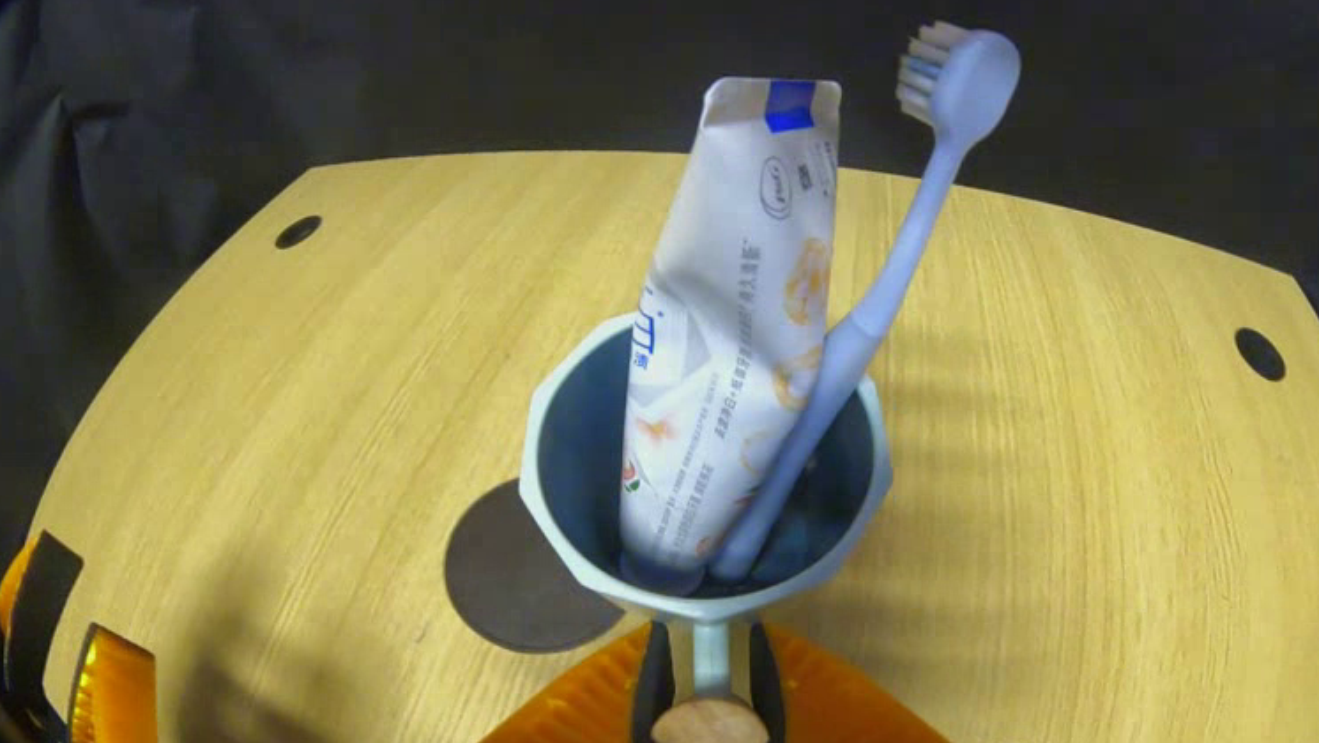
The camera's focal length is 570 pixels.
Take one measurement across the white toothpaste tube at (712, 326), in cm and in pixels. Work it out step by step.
Real span ≈ 3.6 cm
Edges: (641, 308), (819, 355)
Span in the image = √((819 - 641)² + (355 - 308)²) = 184 px
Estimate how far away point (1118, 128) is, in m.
0.26
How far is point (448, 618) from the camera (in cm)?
21.3
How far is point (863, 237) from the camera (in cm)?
35.1
